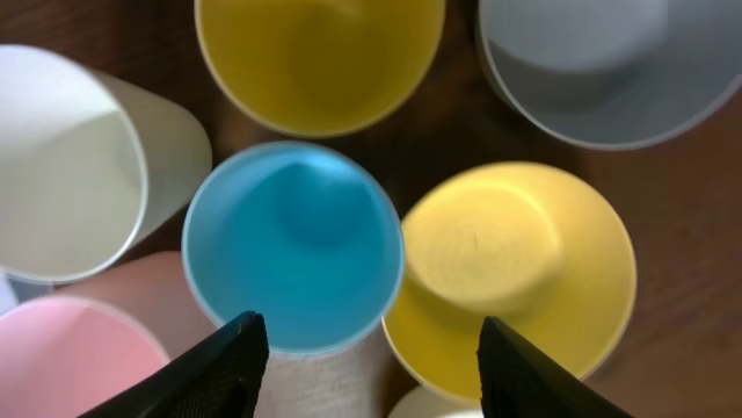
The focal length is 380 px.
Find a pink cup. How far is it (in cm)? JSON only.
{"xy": [81, 352], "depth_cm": 17.9}
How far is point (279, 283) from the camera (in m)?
0.172
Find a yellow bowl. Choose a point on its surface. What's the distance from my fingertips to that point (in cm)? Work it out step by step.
Where the fingertips would meet: at (366, 345), depth ≈ 9.5 cm
Yellow bowl: at (318, 63), depth ≈ 19.3 cm
Ahead = object depth - fingertip depth = 19.3 - 9.5 = 9.8 cm
Right of the fingertips ≈ -2.5 cm
Down from the fingertips ≈ -10.9 cm
Straight-line distance = √(ahead² + right² + down²) = √(9.8² + (-2.5)² + (-10.9)²) = 14.9 cm
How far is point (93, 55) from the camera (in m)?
0.194
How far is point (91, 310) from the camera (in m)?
0.181
